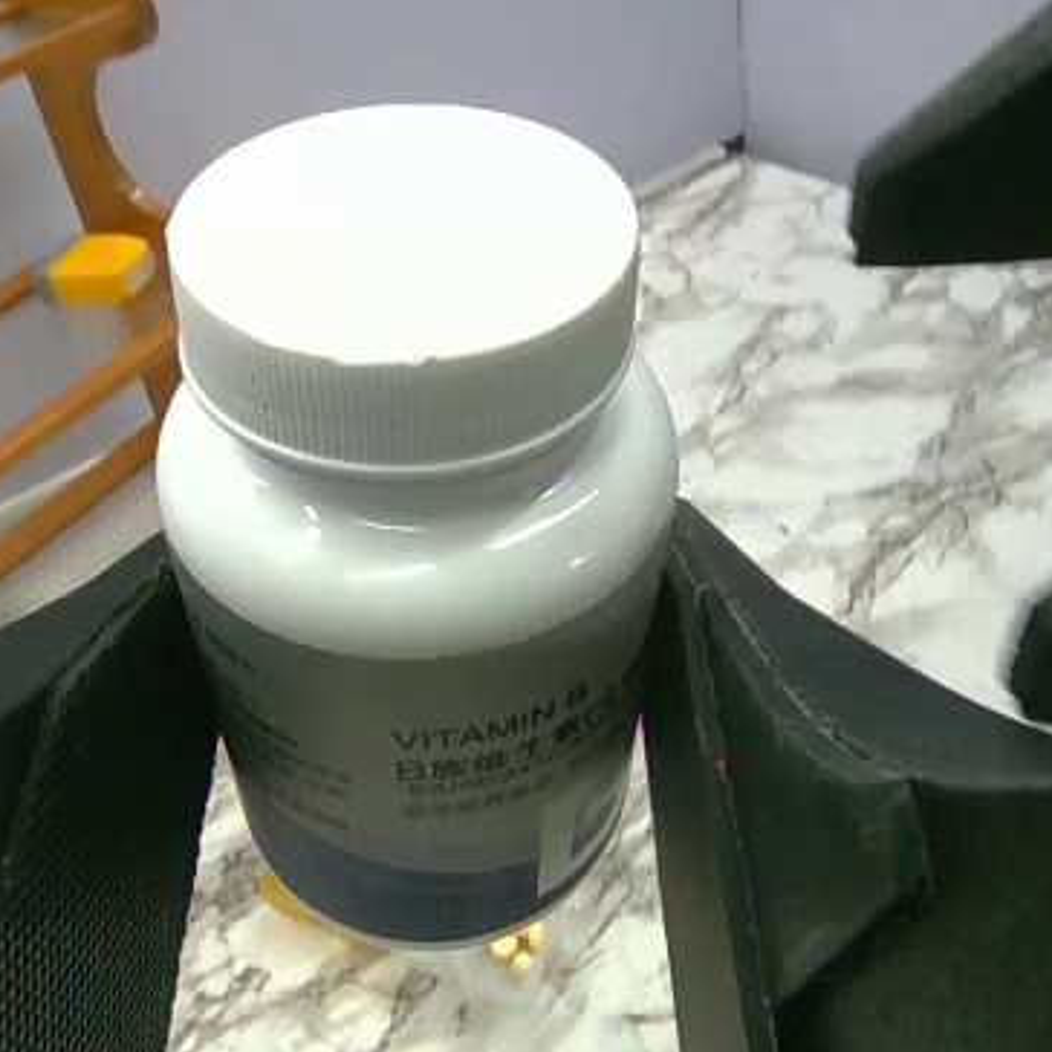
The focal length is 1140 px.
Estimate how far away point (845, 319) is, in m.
0.755
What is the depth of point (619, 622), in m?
0.104
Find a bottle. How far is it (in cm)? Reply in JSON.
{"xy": [414, 460], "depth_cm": 8.6}
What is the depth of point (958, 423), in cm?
65.1
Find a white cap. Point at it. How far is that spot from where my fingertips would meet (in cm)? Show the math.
Where the fingertips would meet: at (438, 523), depth: about 14.9 cm
White cap: at (408, 278), depth: about 8.7 cm
Forward = object depth - fingertip depth = 8.7 - 14.9 = -6.2 cm
Right of the fingertips: about 0.1 cm
Down from the fingertips: about -2.6 cm
Total distance = sqrt(forward^2 + right^2 + down^2) = sqrt((-6.2)^2 + 0.1^2 + (-2.6)^2) = 6.7 cm
